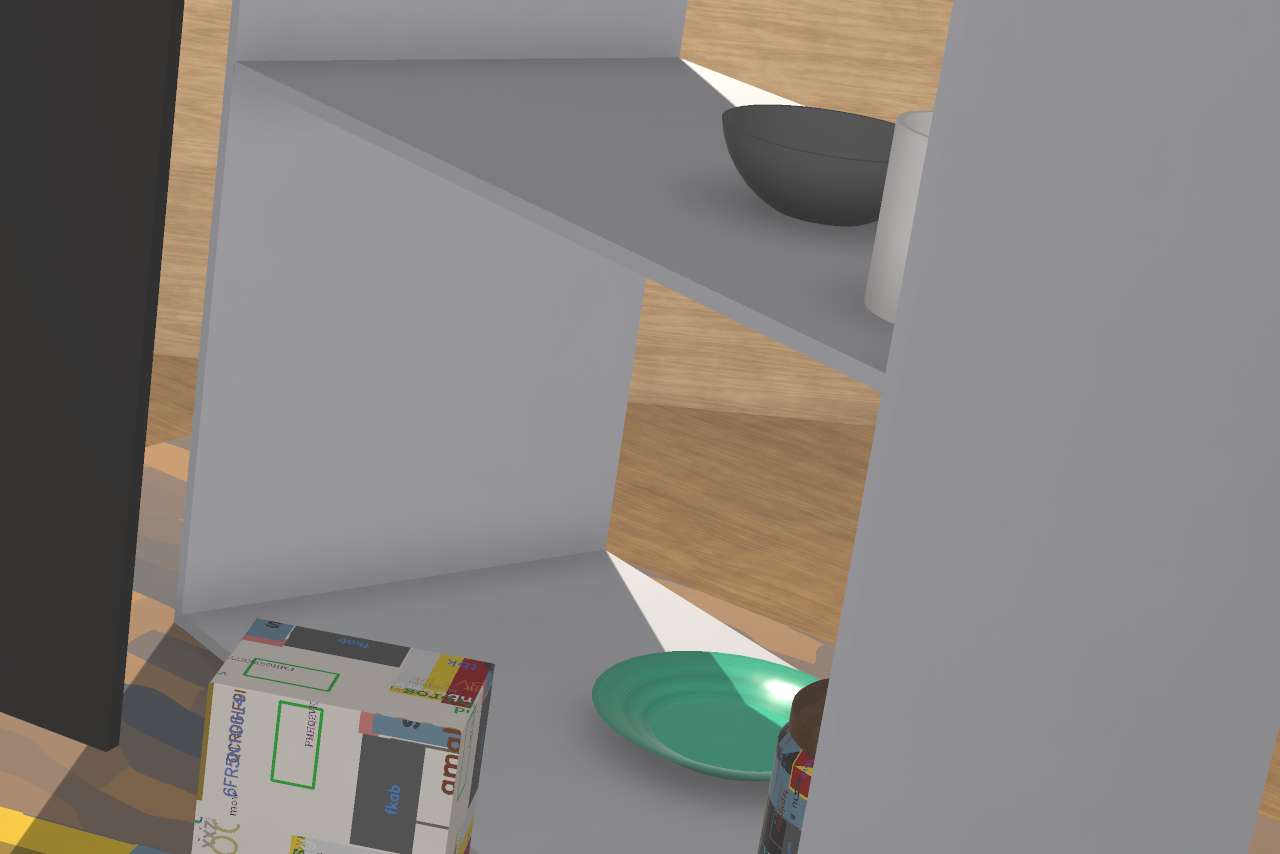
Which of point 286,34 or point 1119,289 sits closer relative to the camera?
point 1119,289

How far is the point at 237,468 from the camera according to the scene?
145.1 centimetres

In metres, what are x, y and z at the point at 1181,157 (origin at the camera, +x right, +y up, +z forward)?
(0.217, 0.108, 1.056)

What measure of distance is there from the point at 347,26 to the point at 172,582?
0.35m

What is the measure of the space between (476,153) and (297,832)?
0.37 m

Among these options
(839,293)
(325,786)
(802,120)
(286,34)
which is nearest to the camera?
(325,786)

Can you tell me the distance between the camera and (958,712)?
1.09m

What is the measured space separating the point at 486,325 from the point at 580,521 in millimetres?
162

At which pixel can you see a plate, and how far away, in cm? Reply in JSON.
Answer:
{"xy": [702, 709], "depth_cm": 143.3}

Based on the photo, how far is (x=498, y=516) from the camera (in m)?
1.58

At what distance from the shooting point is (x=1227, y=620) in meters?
1.19

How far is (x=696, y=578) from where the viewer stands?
3756 mm

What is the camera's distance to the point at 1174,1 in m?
1.02

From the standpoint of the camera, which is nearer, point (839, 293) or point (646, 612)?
point (839, 293)

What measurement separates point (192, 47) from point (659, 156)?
301.2 cm

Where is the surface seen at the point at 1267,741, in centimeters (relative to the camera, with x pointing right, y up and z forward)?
(29.6, -14.9, 124.4)

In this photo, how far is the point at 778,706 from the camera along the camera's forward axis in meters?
1.45

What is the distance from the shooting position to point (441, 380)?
59.78 inches
